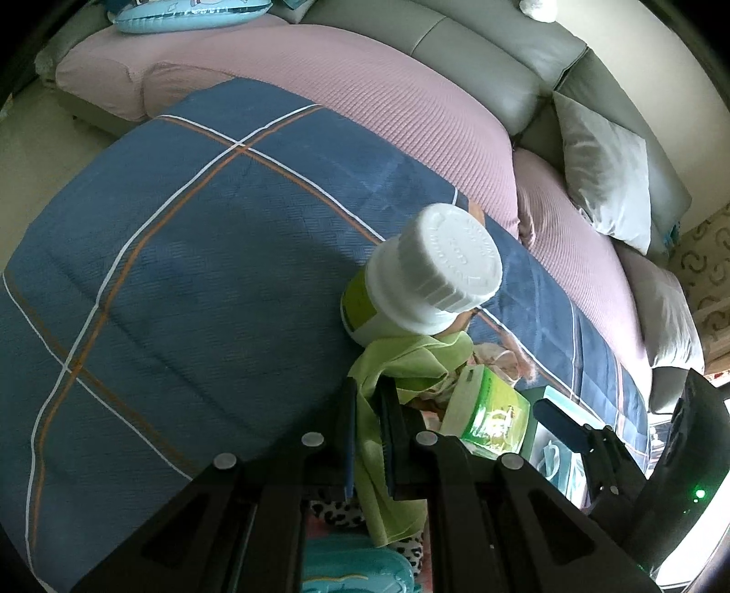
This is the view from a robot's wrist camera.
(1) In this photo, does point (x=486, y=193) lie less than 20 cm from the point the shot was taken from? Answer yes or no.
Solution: no
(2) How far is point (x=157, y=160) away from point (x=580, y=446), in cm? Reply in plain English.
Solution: My estimate is 38.0 cm.
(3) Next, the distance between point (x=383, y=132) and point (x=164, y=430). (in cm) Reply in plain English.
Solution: roughly 37.7 cm
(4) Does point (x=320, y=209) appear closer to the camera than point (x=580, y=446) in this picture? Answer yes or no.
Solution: no
